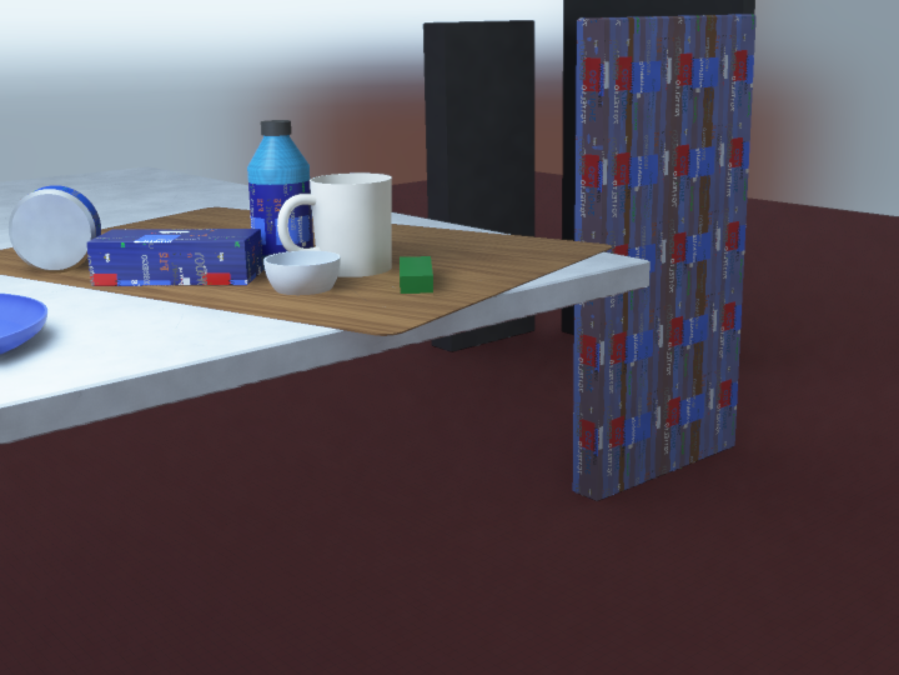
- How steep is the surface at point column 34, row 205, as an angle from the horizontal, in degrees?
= 90
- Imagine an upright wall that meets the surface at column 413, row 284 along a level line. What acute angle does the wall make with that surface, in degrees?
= 0
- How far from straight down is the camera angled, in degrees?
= 74
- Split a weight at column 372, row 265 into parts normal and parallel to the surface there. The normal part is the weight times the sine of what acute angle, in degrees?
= 3
